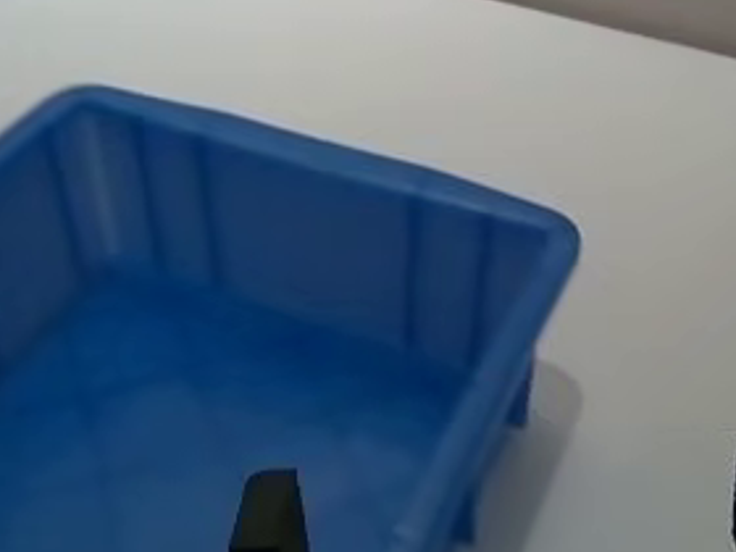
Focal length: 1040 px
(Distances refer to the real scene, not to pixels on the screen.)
Measure the straight-line distance from pixel [537, 6] to pixel [98, 327].
0.298m
Distance between pixel [542, 185] and pixel [553, 95] please
0.070m
Pixel [469, 416] — depth?
0.240m
Please estimate how far pixel [469, 416] lies from pixel [655, 235].
0.185m
Seen from the camera, which is farther off, pixel [542, 185] or pixel [219, 345]?
pixel [542, 185]
Of pixel [553, 95] and pixel [655, 235], which one is farther from the camera?
pixel [553, 95]
I wonder if pixel [98, 327] is further away from the camera than pixel [537, 6].
no
